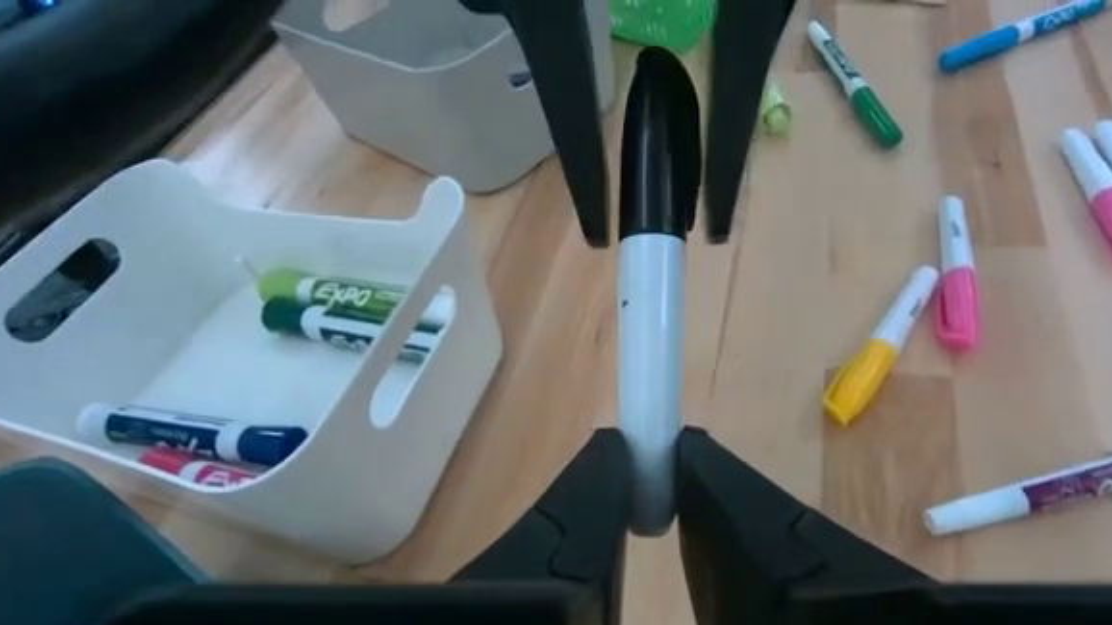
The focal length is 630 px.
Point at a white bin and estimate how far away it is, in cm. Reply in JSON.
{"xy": [166, 347], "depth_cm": 31.6}
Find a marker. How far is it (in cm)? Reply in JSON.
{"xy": [859, 377], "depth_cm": 23.2}
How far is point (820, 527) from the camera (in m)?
0.070
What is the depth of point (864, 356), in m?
0.237
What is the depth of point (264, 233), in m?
0.314
